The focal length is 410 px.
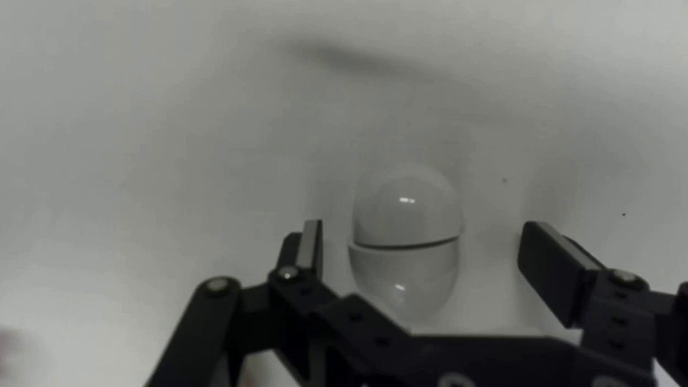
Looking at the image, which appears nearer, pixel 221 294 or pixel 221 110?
pixel 221 294

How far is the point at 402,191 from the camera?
0.544 feet

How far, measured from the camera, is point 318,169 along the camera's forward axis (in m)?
0.170

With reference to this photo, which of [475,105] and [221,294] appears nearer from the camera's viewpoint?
[221,294]

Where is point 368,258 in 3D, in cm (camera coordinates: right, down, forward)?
(1.0, 2.7, 16.8)

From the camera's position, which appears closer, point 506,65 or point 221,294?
point 221,294

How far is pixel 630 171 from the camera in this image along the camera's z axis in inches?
6.43

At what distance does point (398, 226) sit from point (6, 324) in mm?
183

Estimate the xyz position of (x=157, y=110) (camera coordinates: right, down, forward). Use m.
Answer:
(-0.078, -0.035, 0.171)

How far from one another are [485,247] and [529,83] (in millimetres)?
68

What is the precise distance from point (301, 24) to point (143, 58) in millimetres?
67

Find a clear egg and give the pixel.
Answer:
(405, 220)

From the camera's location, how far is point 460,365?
8.3cm

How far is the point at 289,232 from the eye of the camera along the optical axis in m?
0.174

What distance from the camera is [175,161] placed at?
173mm

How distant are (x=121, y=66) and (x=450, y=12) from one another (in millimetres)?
136

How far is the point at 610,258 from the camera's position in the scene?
0.551 feet

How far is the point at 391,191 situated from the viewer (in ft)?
0.546
